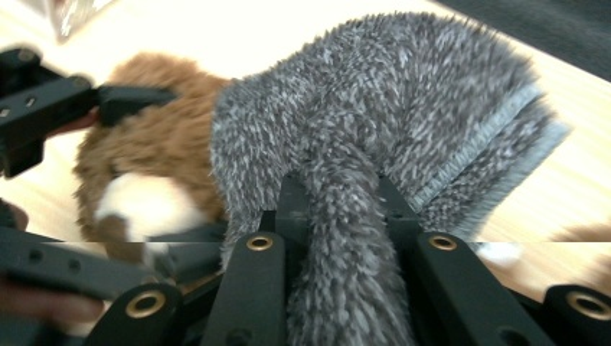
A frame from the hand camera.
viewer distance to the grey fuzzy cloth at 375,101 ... 101 millimetres
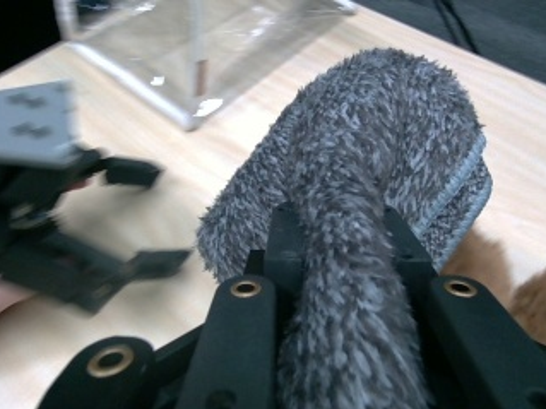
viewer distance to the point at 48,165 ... 178 millimetres
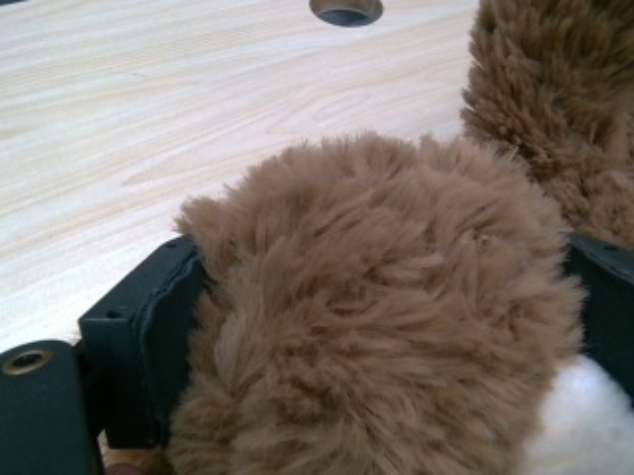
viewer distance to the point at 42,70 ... 248 millimetres
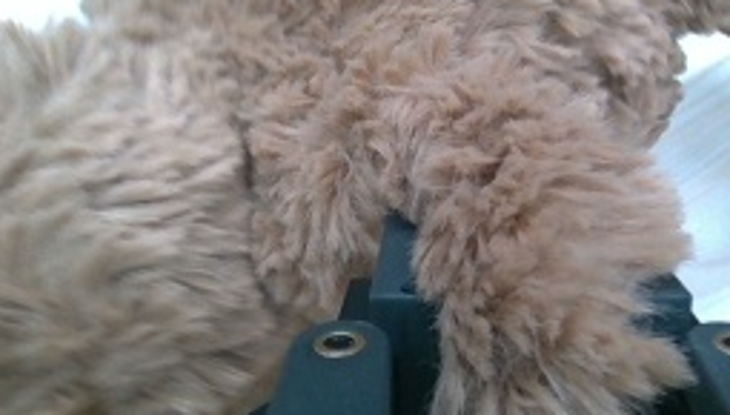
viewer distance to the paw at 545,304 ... 75 millimetres
